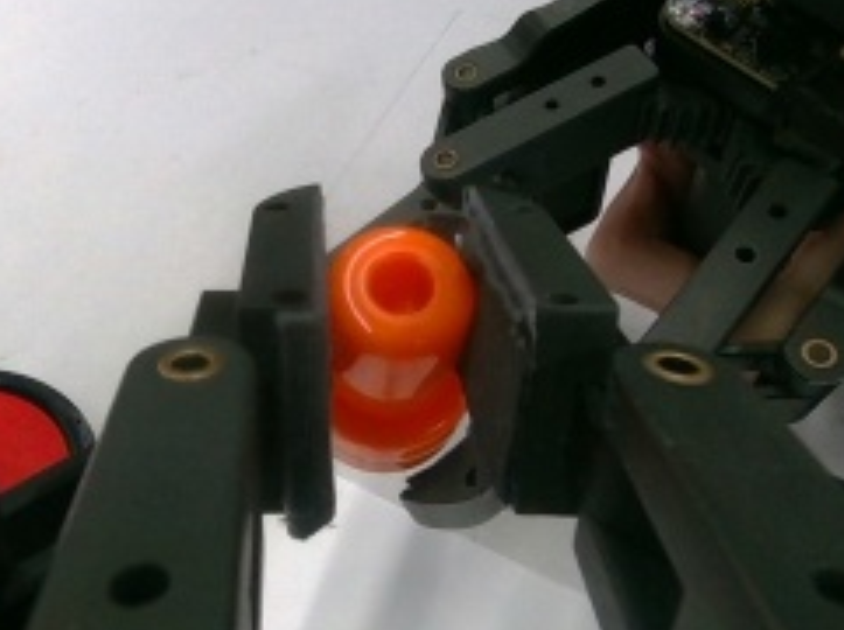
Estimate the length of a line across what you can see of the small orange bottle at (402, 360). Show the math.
Physical span ~ 3.3 cm
Endpoints: (402, 229), (402, 467)
Span in pixels = 467 - 229 = 238 px
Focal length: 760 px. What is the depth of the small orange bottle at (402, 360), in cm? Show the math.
Depth = focal length * physical span / span in pixels = 760 * 3.3 / 238 = 10.5 cm
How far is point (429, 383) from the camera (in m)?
0.103
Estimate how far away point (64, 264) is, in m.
0.250
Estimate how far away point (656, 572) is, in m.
0.073
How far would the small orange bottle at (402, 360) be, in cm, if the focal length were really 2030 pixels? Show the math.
Depth = focal length * physical span / span in pixels = 2030 * 3.3 / 238 = 28.1 cm
